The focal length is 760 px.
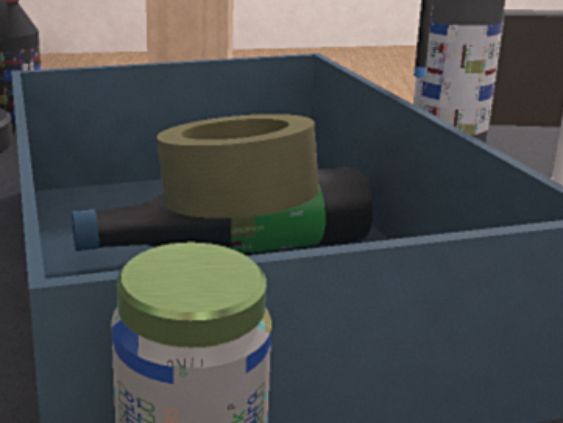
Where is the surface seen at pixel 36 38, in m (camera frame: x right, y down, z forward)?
(-0.286, -0.203, 0.851)

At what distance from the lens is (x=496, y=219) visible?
0.509 m

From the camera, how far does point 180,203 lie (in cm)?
50.5

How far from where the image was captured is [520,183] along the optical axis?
1.581 feet

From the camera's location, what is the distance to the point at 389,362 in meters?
0.405

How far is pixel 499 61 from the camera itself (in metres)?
1.720

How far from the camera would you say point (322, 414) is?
15.89 inches

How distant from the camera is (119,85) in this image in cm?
69.3

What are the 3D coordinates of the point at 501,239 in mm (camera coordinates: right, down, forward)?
(106, 13, 396)

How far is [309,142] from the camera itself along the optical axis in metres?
0.512

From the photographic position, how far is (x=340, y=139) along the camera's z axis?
0.717 meters
